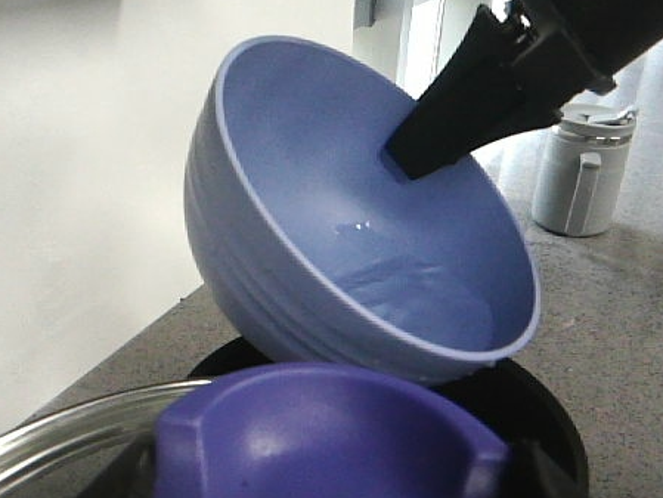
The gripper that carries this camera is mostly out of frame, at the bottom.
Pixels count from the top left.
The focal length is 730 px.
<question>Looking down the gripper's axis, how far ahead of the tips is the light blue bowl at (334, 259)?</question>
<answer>In the gripper's forward direction, the gap from the tips to the light blue bowl at (334, 259) measures 0.201 meters.</answer>
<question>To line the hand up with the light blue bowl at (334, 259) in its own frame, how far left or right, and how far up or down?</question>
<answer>The alignment correction needed for the light blue bowl at (334, 259) in the gripper's frame is 0.002 meters to the right and 0.028 meters down.</answer>
